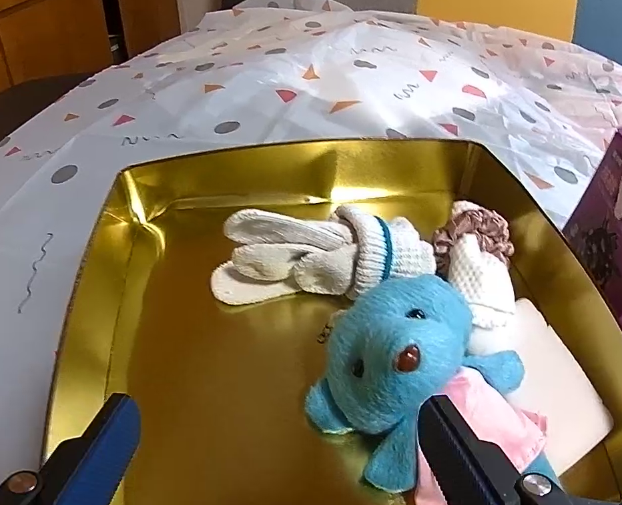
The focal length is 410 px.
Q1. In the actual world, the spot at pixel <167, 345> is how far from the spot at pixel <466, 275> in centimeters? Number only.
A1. 17.4

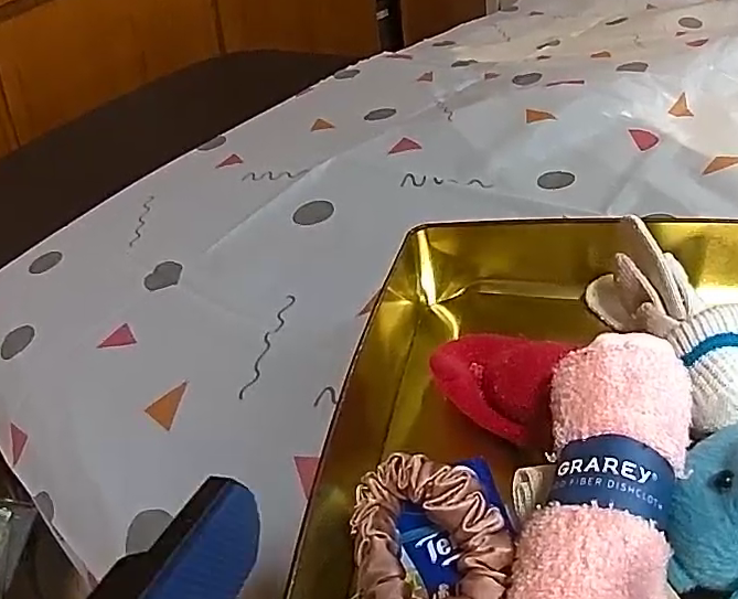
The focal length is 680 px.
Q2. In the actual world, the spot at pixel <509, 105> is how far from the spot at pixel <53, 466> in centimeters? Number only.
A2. 45.5

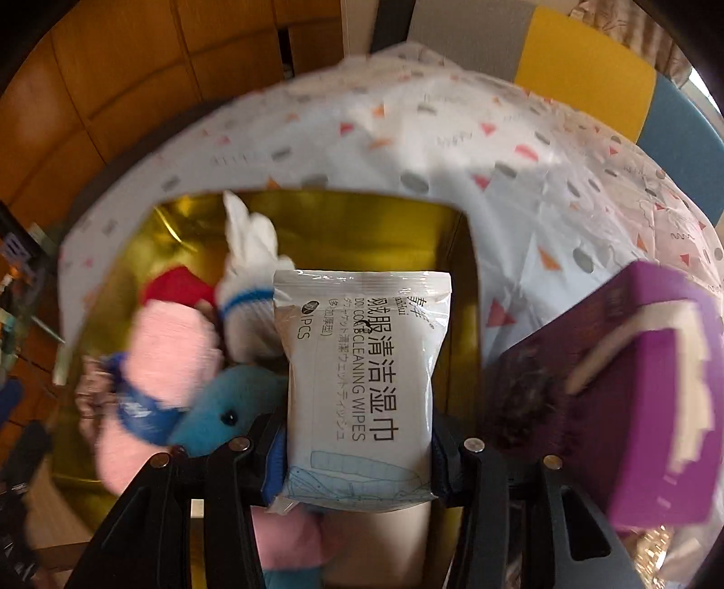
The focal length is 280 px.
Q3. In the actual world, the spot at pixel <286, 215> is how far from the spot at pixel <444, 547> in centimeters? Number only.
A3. 23.7

